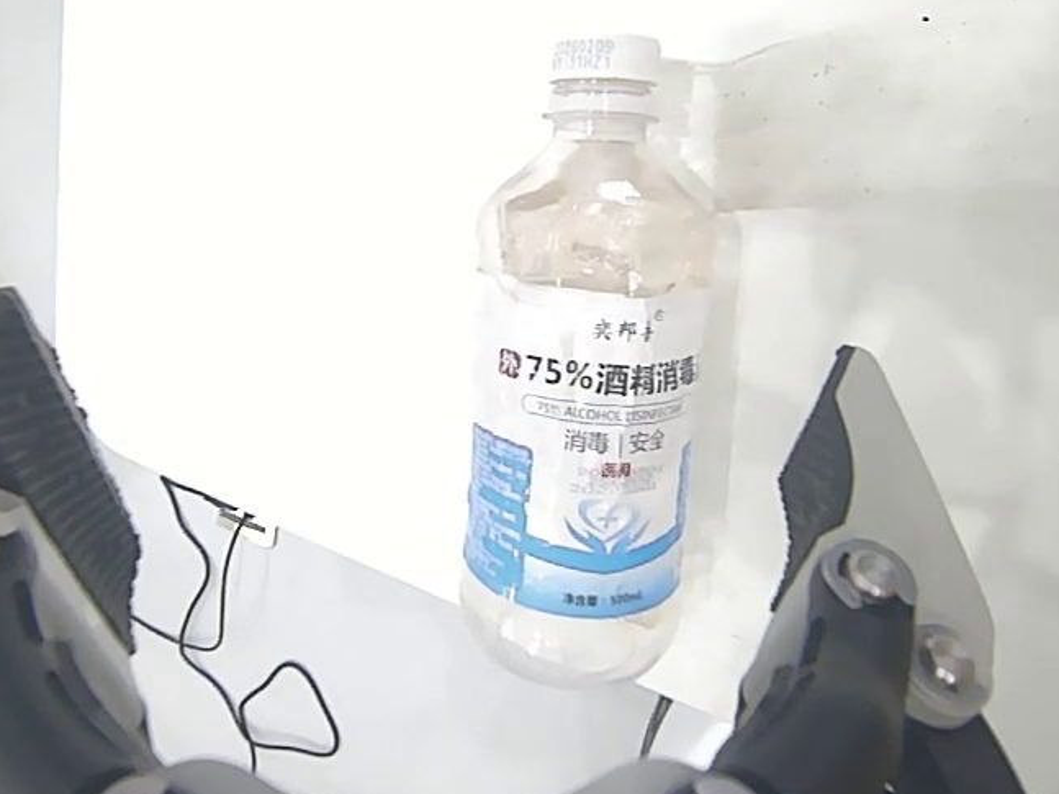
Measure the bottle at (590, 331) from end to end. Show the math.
True size ≈ 17.3 cm
Edges: (573, 682), (605, 36)
Size in the image = sqrt((605 - 573)^2 + (682 - 36)^2) = 647 px
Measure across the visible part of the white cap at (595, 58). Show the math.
True size ≈ 2.7 cm
Edges: (552, 58), (658, 60)
Size in the image = sqrt((658 - 552)^2 + (60 - 58)^2) = 106 px
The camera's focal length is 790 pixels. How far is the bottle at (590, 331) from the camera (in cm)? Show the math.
Distance = focal length * true size / size in the image = 790 * 17.3 / 647 = 21.1 cm
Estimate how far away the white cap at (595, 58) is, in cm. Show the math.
Distance = focal length * true size / size in the image = 790 * 2.7 / 106 = 20.1 cm
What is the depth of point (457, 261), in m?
0.277
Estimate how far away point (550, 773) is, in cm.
103.9
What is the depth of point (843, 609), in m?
0.083
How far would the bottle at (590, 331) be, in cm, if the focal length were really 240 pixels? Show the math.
Distance = focal length * true size / size in the image = 240 * 17.3 / 647 = 6.4 cm
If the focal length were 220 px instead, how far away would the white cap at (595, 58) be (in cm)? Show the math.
Distance = focal length * true size / size in the image = 220 * 2.7 / 106 = 5.6 cm
